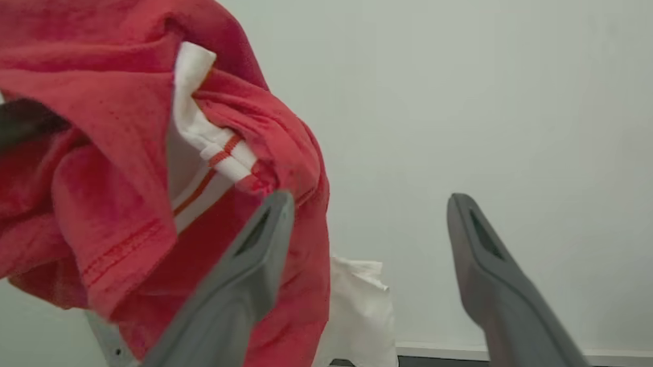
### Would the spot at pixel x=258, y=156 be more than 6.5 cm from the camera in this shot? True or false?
true

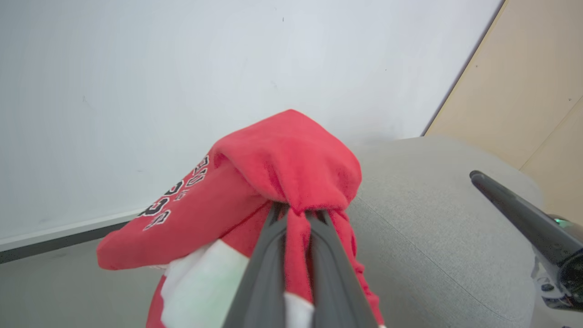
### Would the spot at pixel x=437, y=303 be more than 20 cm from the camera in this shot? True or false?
true

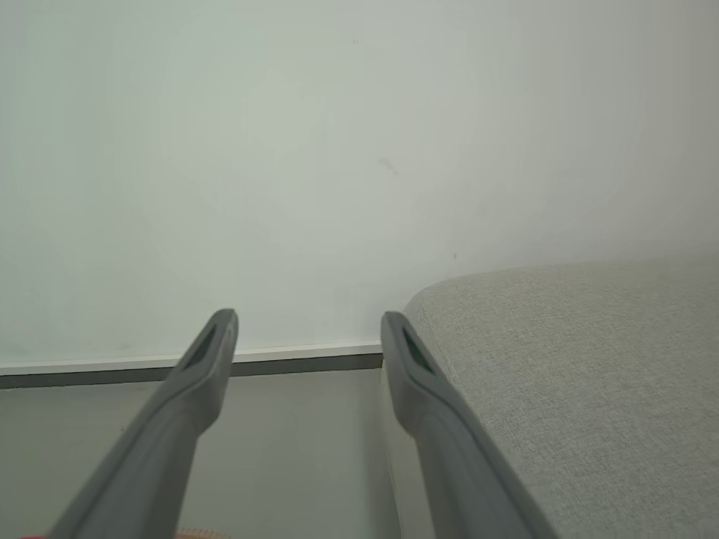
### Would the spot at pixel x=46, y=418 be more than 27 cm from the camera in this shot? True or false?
true

